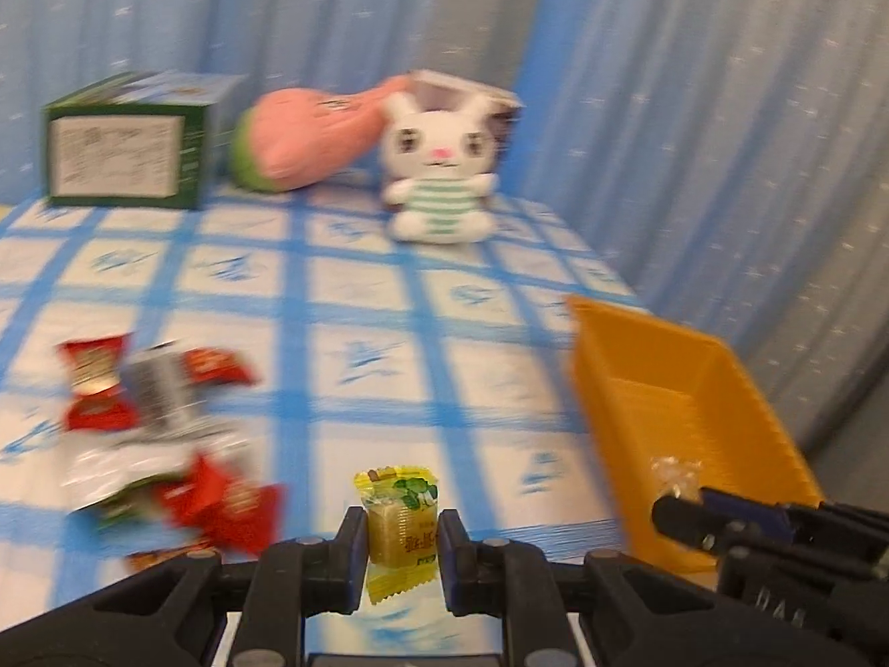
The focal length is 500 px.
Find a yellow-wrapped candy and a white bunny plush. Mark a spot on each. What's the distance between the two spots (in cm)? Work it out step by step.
Yellow-wrapped candy: at (399, 531), depth ~ 14.8 cm
White bunny plush: at (442, 177), depth ~ 52.1 cm
Offset across the image ~ 29.1 cm
Depth offset = 52.1 - 14.8 = 37.3 cm
Distance = sqrt(offset across the image**2 + depth offset**2) = sqrt(29.1**2 + 37.3**2) = 47.3 cm
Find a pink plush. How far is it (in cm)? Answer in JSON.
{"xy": [312, 140], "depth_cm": 53.2}
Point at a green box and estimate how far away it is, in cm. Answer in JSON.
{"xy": [132, 150], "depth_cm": 43.8}
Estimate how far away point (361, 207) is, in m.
0.605
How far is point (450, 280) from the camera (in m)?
0.522
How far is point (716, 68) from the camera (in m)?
0.602
